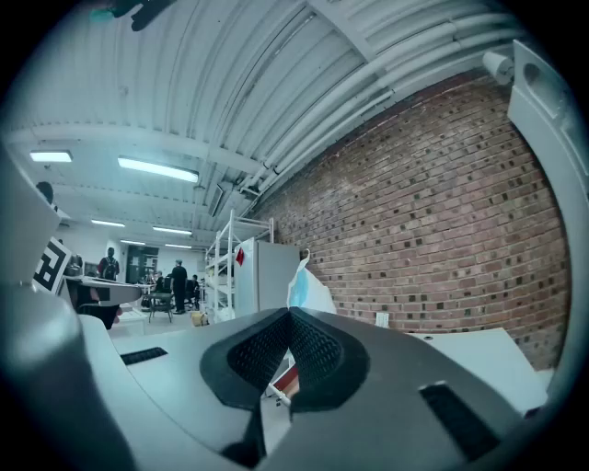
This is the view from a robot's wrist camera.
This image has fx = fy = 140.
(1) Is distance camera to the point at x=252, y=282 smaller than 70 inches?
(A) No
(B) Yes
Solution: B
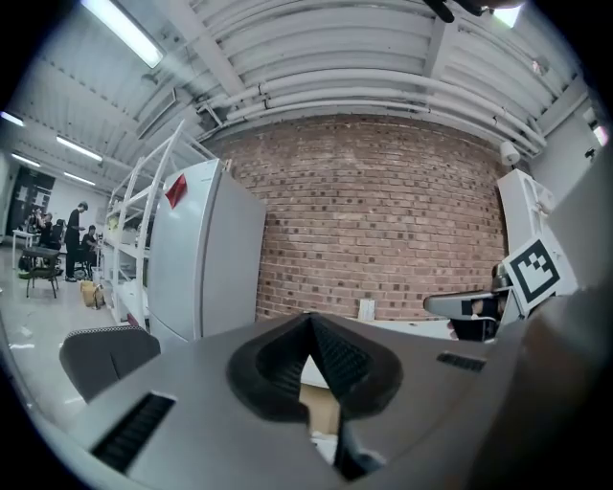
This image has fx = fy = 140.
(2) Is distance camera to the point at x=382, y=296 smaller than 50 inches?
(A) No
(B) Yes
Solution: B
